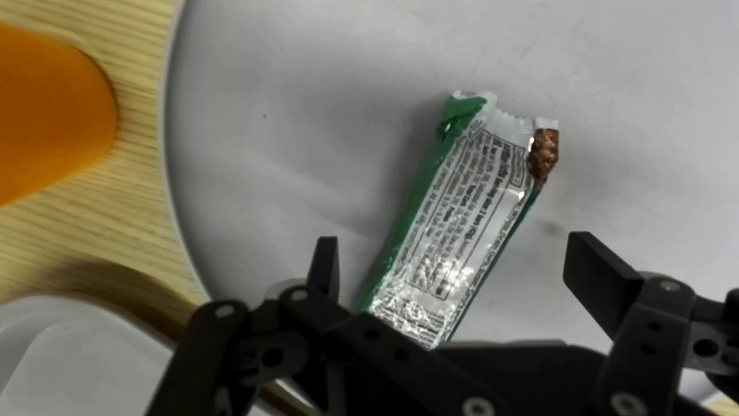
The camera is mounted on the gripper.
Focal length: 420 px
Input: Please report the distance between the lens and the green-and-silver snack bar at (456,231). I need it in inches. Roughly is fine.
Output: 6
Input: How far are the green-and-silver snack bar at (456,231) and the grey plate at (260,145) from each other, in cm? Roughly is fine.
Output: 9
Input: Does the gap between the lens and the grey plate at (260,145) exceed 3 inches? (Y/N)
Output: Y.
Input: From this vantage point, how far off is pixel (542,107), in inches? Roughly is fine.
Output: 6
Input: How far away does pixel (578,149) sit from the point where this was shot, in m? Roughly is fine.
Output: 0.17
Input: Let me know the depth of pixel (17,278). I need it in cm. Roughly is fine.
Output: 20
